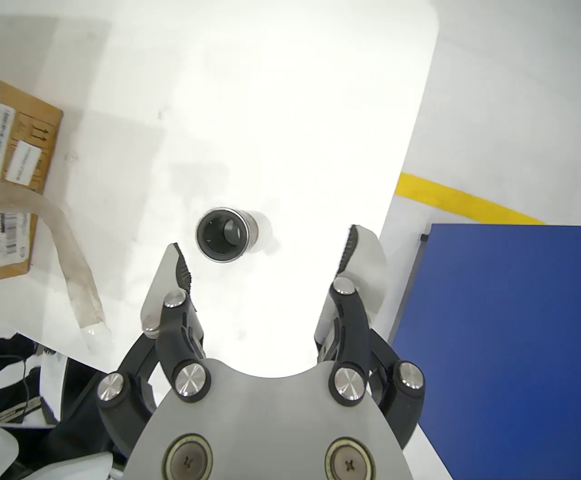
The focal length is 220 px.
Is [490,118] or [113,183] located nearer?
[113,183]

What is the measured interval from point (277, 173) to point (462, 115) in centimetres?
109.7

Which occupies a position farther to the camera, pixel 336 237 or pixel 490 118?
pixel 490 118

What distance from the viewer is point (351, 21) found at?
0.24 meters

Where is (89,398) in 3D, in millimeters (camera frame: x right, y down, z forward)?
(-615, 540, 734)

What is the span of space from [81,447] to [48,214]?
77.7cm

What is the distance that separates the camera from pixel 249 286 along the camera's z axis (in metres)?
0.28

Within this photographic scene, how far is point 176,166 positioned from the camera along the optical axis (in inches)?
11.06

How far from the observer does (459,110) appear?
0.85 metres

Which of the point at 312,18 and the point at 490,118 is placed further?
the point at 490,118

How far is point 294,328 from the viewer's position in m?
0.28

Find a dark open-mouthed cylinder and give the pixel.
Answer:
(226, 235)

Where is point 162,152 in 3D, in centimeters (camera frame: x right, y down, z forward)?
(-14.0, -11.2, 28.0)

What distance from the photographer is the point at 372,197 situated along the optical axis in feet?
0.85

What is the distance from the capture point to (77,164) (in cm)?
29.0

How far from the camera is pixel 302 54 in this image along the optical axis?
25.2 centimetres

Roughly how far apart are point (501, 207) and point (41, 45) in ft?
4.84

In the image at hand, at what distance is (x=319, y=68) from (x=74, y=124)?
1.069ft
